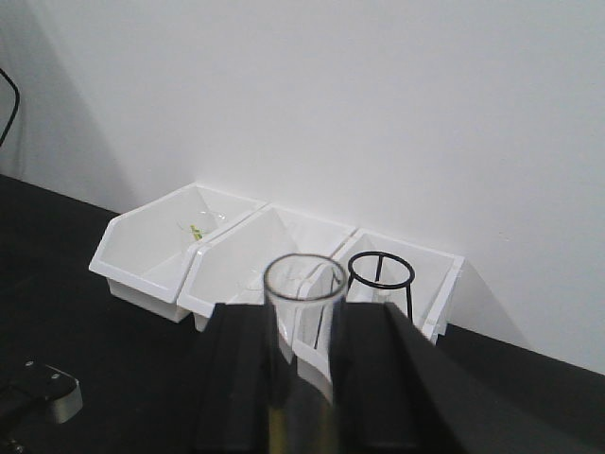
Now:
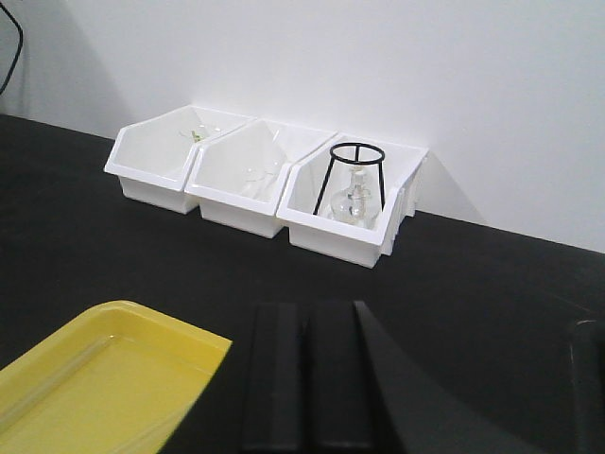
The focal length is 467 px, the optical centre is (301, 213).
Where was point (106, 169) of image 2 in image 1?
[91, 267]
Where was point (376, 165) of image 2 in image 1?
[404, 289]
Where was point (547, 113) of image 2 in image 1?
out of view
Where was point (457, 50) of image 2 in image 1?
[501, 153]
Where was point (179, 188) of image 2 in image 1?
[170, 300]
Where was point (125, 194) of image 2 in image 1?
[112, 292]
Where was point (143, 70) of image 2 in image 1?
[144, 143]
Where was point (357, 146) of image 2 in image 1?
[380, 256]
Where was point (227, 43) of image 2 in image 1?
[236, 122]
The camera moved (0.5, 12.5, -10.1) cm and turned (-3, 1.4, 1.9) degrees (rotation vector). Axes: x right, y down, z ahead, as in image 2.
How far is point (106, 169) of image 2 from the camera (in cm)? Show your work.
In image 1: (91, 267)
Lens distortion: small
Without the rotation = (91, 267) rotated by (3, -1.4, -1.9) degrees = (80, 250)
Disparity in y = 250 - 169 = 81 px
Pixels from centre = 250 - 213 = 37 px
Depth = (focal length * move down - pixels from centre * move ahead) / disparity = (467 * 12.5 - 37 * (-10.1)) / 81 = (5837.5 - (-373.7)) / 81 = 6211.2 / 81 = 76.7 cm
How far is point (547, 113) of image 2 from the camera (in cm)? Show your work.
In image 1: out of view, so can't triangulate
Estimated depth ≈ 67.5 cm
